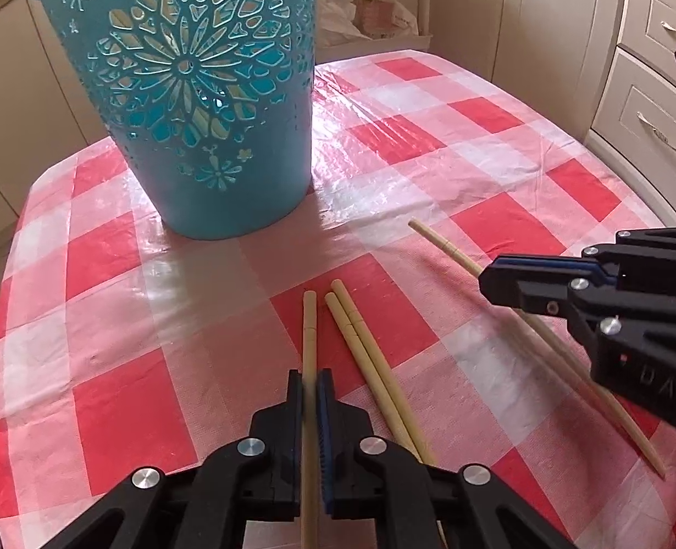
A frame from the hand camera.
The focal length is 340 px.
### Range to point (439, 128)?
Its depth is about 9.7 in.

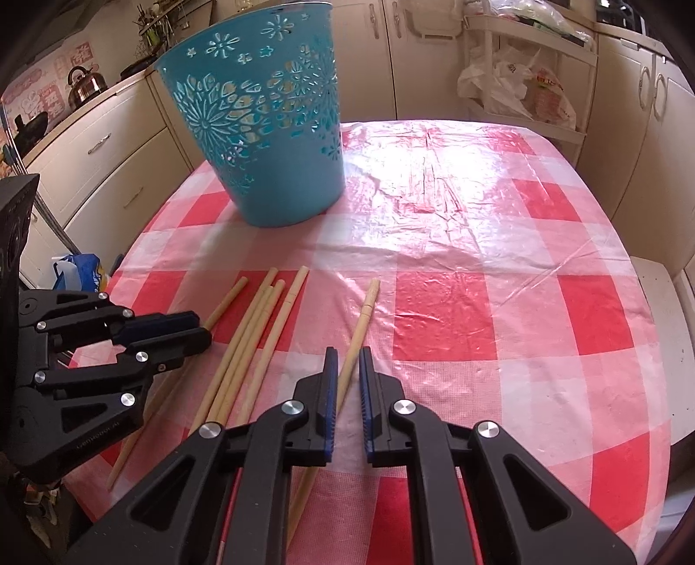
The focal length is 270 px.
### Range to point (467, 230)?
Its depth is about 6.7 in.

